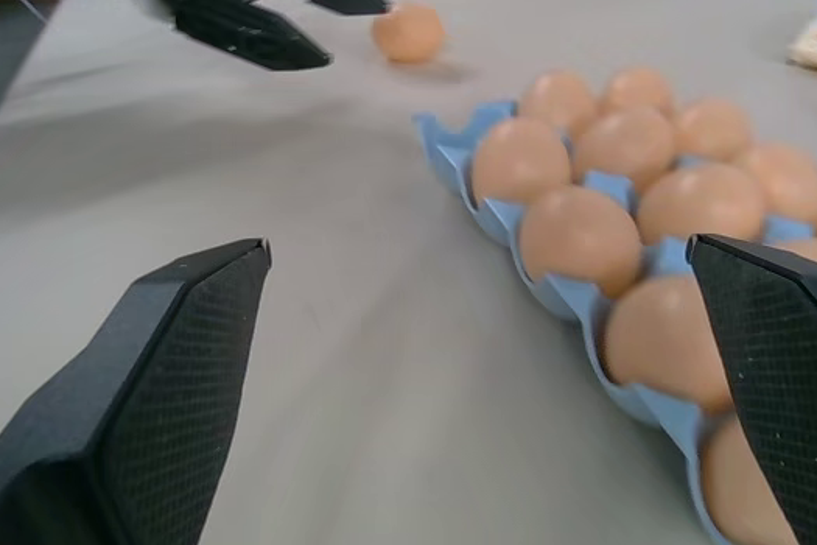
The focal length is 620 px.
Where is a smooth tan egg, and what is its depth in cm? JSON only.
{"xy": [711, 196], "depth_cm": 22.0}
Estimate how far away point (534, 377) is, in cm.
20.3
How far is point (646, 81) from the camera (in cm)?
31.7
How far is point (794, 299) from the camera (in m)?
0.07
